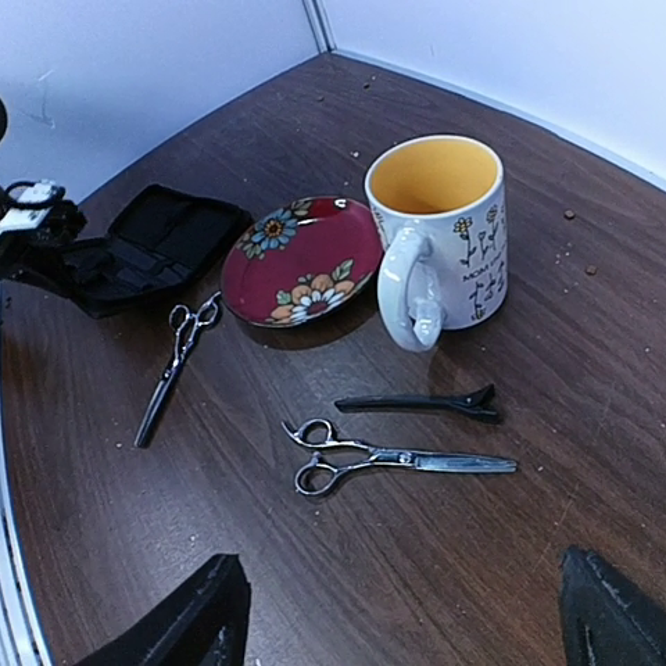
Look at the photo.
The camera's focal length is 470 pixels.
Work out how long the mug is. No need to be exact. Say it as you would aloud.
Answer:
Fourteen centimetres
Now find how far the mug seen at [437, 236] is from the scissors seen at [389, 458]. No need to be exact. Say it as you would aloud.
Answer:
Fifteen centimetres
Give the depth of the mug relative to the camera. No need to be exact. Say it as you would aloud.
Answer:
Twenty-seven centimetres
